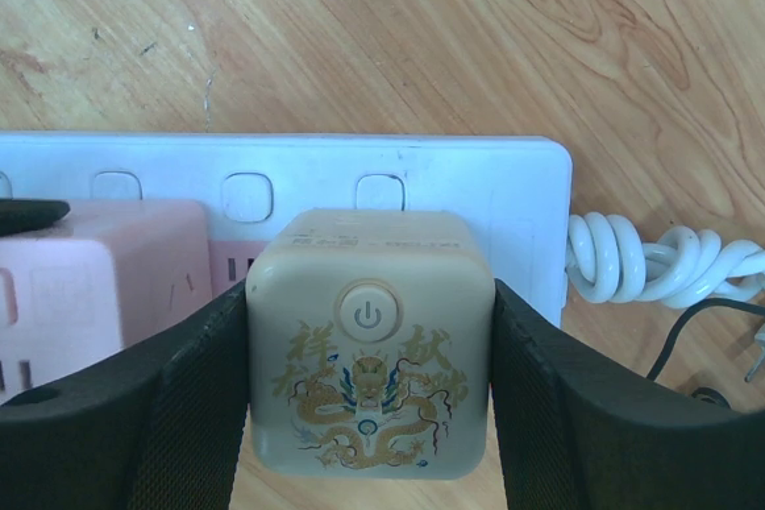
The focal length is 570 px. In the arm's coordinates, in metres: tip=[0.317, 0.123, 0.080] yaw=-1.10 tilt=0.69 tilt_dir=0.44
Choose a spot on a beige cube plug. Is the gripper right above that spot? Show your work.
Beige cube plug: at (369, 345)
Going straight down, the gripper lands at: (372, 291)
Offset right in the image ≈ -0.001 m
Offset up in the image ≈ -0.004 m
Image right, in the arm's axes = (cos(yaw), sin(yaw)) = (cos(-1.10), sin(-1.10)) = (0.454, -0.891)
Image up, in the arm's axes = (-sin(yaw), cos(yaw)) = (0.891, 0.454)
Move = offset right · image right + offset up · image up = -0.001 · (0.454, -0.891) + (-0.004) · (0.891, 0.454) = (-0.004, -0.001) m
New position = tip + move = (0.317, 0.123) + (-0.004, -0.001) = (0.313, 0.122) m
Distance to move = √((-0.004)² + (-0.001)²) = 0.004 m
Lined up (within 0.02 m)? 0.004 < 0.02, so yes
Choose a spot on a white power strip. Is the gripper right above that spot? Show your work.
White power strip: at (435, 181)
Going straight down, the gripper lands at: (372, 291)
Offset right in the image ≈ 0.019 m
Offset up in the image ≈ 0.025 m
Image right, in the arm's axes = (cos(yaw), sin(yaw)) = (cos(-1.10), sin(-1.10)) = (0.454, -0.891)
Image up, in the arm's axes = (-sin(yaw), cos(yaw)) = (0.891, 0.454)
Move = offset right · image right + offset up · image up = 0.019 · (0.454, -0.891) + 0.025 · (0.891, 0.454) = (0.031, -0.006) m
New position = tip + move = (0.317, 0.123) + (0.031, -0.006) = (0.348, 0.117) m
Distance to move = √(0.031² + (-0.006)²) = 0.032 m
Lined up (within 0.02 m)? 0.032 ≥ 0.02, so no
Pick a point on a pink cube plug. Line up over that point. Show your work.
Pink cube plug: at (26, 311)
Going straight down, the gripper lands at: (372, 291)
Offset right in the image ≈ -0.075 m
Offset up in the image ≈ 0.002 m
Image right, in the arm's axes = (cos(yaw), sin(yaw)) = (cos(-1.10), sin(-1.10)) = (0.454, -0.891)
Image up, in the arm's axes = (-sin(yaw), cos(yaw)) = (0.891, 0.454)
Move = offset right · image right + offset up · image up = -0.075 · (0.454, -0.891) + 0.002 · (0.891, 0.454) = (-0.032, 0.068) m
New position = tip + move = (0.317, 0.123) + (-0.032, 0.068) = (0.285, 0.191) m
Distance to move = √((-0.032)² + 0.068²) = 0.075 m
Already lined up (within 0.02 m)? 0.075 ≥ 0.02, so no
